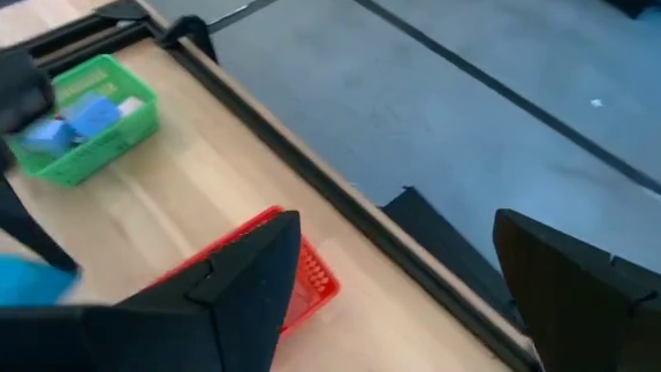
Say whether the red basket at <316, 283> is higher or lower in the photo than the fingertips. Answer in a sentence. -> The red basket at <316, 283> is lower in the photo.
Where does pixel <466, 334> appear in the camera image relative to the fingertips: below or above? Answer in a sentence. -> In the camera image, pixel <466, 334> is below the fingertips.
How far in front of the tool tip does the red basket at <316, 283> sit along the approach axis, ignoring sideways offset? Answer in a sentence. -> For the fingertips to be even with the red basket at <316, 283>, the arm must advance 22.9 centimetres.
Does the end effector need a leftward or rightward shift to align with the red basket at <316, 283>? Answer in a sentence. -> The side of the gripper that the red basket at <316, 283> is on is the left.
